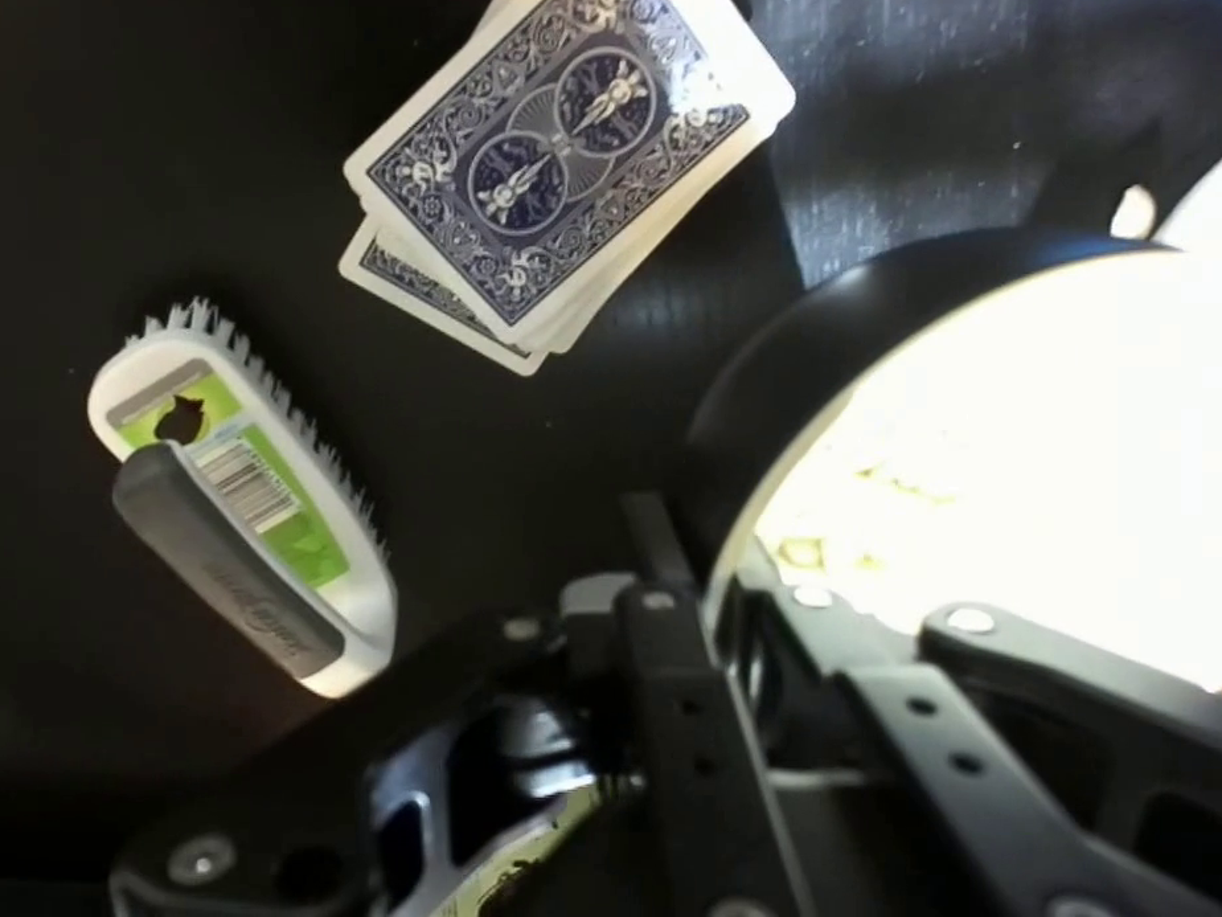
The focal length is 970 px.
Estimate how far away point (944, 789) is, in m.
0.085
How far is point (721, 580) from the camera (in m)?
0.140
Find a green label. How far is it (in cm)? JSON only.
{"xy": [183, 412], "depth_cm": 23.9}
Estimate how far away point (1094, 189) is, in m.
0.275
